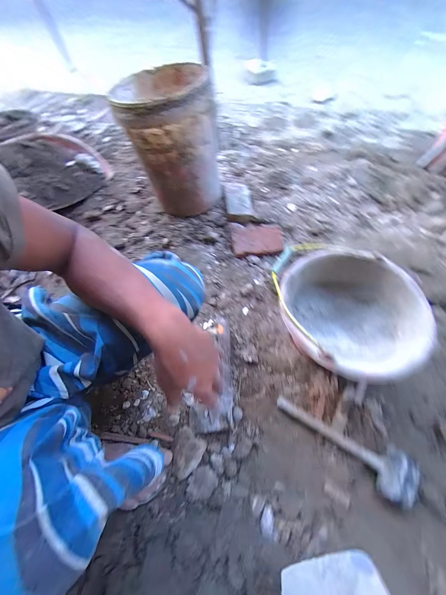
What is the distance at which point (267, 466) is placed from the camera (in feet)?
1.643

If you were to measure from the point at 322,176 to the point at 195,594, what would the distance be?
136.4cm

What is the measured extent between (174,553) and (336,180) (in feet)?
4.283

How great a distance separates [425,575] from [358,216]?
101.3 centimetres

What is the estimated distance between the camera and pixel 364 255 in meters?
0.510

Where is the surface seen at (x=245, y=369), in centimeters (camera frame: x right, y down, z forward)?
(6.1, 19.3, 59.0)

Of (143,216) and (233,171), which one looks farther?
(233,171)

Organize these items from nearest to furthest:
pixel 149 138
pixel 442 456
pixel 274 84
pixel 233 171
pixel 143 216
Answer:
pixel 442 456
pixel 149 138
pixel 143 216
pixel 233 171
pixel 274 84

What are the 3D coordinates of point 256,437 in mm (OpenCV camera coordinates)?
(80, 336, 527)

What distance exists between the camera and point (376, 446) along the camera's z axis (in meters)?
0.494

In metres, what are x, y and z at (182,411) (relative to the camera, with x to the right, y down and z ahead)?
(-0.107, 0.298, 0.578)

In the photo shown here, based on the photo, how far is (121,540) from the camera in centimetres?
43.1

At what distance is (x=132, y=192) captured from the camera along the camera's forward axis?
3.284 ft

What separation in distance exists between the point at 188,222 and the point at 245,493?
84.4cm

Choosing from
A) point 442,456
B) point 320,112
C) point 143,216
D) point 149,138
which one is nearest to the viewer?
point 442,456

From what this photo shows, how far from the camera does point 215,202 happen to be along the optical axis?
89.2cm

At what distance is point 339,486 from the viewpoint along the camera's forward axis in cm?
46.9

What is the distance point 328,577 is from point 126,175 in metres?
1.405

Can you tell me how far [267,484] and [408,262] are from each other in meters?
0.775

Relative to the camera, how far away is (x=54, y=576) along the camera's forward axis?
0.508 feet

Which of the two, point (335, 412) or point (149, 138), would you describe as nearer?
point (335, 412)

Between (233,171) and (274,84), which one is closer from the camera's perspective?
(233,171)

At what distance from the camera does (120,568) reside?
0.408 meters
